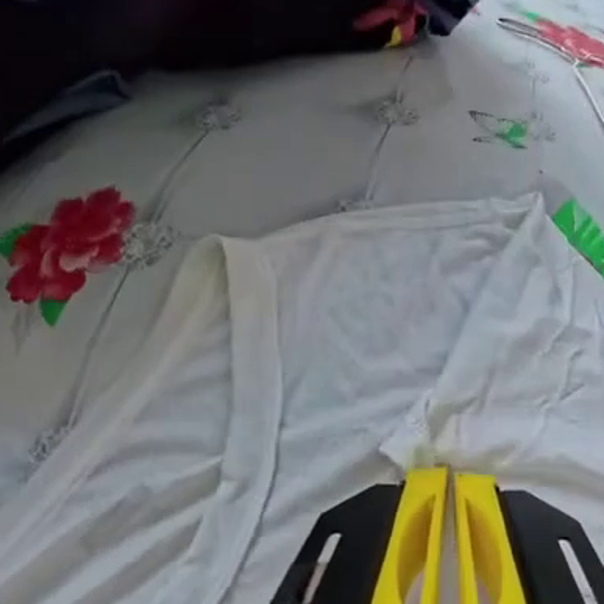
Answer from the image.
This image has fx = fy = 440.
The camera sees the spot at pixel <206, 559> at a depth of 0.167 m.
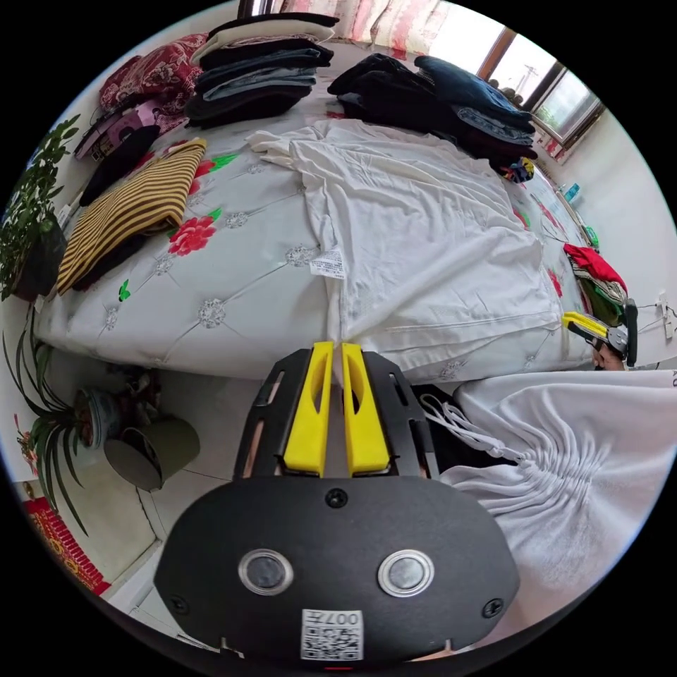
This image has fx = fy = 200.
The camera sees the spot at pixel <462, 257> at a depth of 0.286 m.
